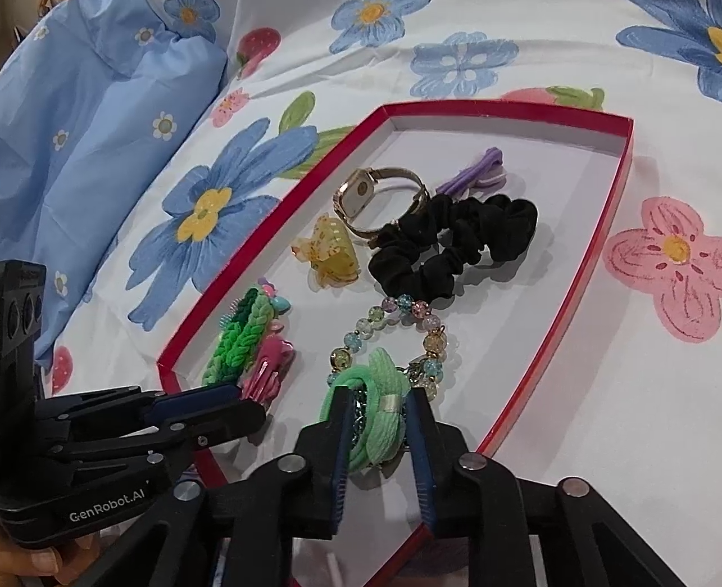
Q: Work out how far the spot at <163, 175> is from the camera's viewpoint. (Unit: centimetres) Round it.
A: around 47 centimetres
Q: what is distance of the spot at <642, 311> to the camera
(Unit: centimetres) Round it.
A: around 11 centimetres
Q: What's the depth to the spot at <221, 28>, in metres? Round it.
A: around 0.46 metres
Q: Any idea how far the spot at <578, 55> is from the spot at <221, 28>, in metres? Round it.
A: around 0.59 metres
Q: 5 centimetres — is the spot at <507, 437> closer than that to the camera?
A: no
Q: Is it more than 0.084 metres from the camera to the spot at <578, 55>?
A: yes
